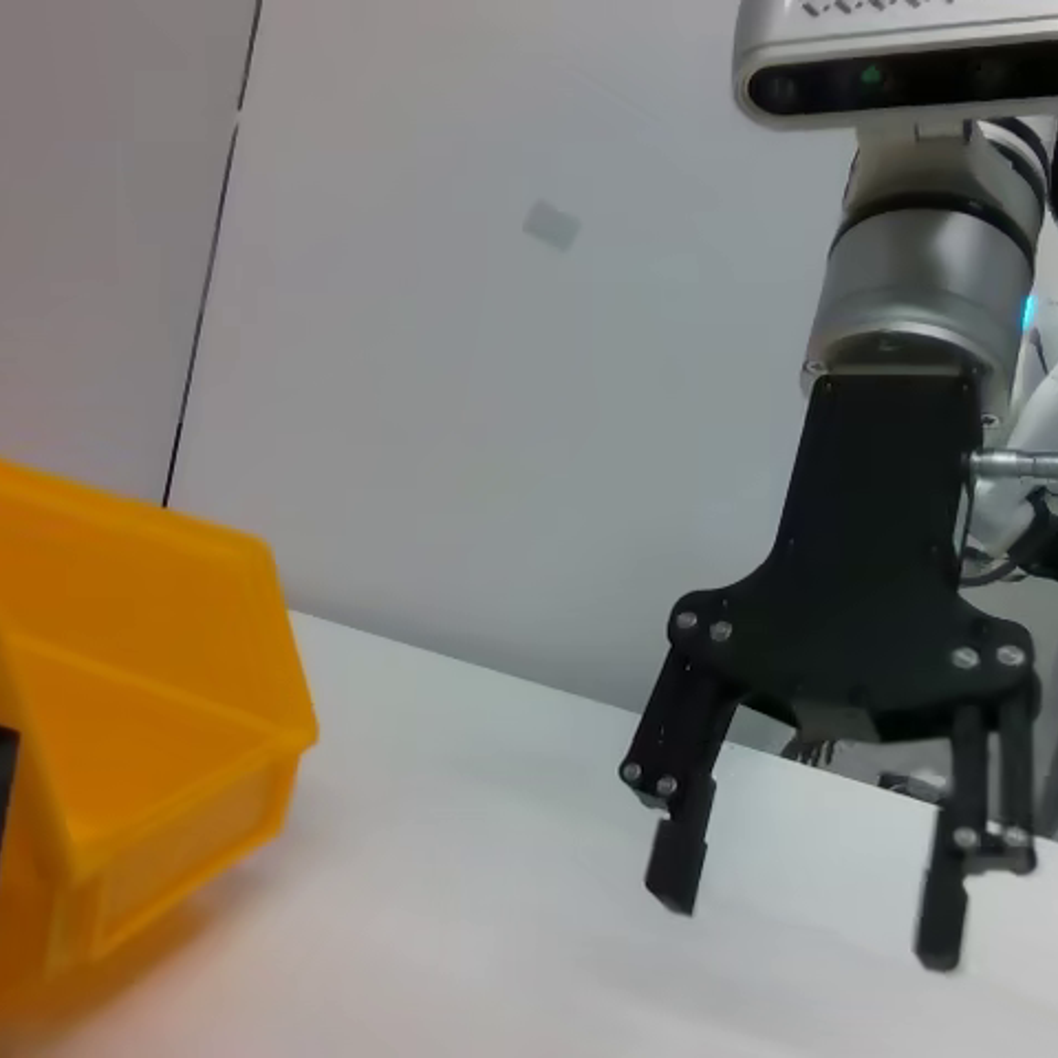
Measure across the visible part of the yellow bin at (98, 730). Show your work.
True size ≈ 18.0 cm
Edge pixels: (10, 463), (175, 940)
Size in the image = √((175 - 10)² + (940 - 463)²) = 505 px
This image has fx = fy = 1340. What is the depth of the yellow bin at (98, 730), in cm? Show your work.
Depth = focal length × true size / size in the image = 1340 × 18.0 / 505 = 47.8 cm
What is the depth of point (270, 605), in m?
0.467
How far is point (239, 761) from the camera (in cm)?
43.1
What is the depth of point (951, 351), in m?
0.367
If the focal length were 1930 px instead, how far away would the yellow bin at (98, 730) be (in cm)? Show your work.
Depth = focal length × true size / size in the image = 1930 × 18.0 / 505 = 68.8 cm
